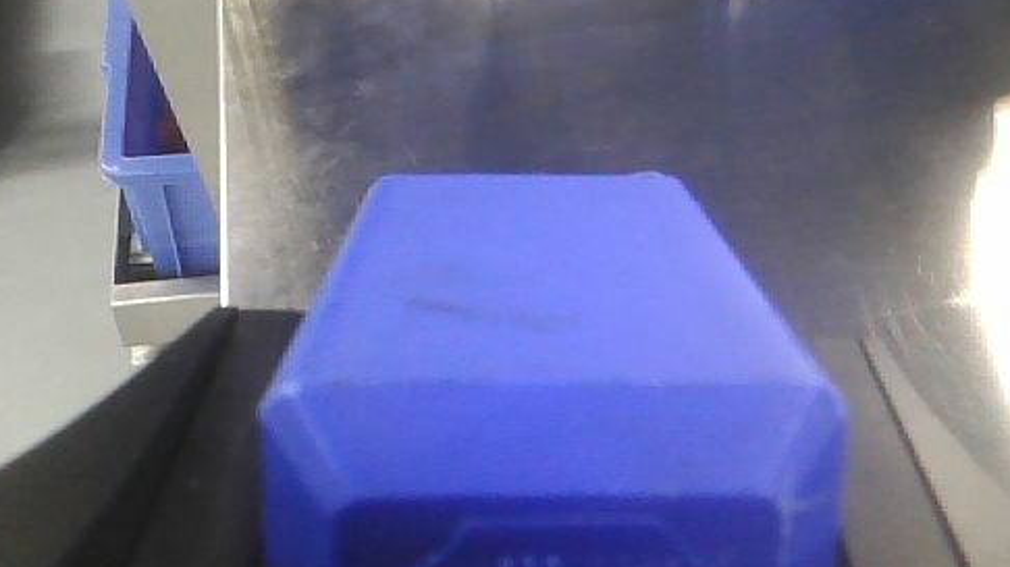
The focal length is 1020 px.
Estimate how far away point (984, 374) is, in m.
0.366
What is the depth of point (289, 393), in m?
0.075
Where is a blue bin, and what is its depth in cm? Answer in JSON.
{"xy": [555, 439], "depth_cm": 7.4}
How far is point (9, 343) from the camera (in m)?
1.256
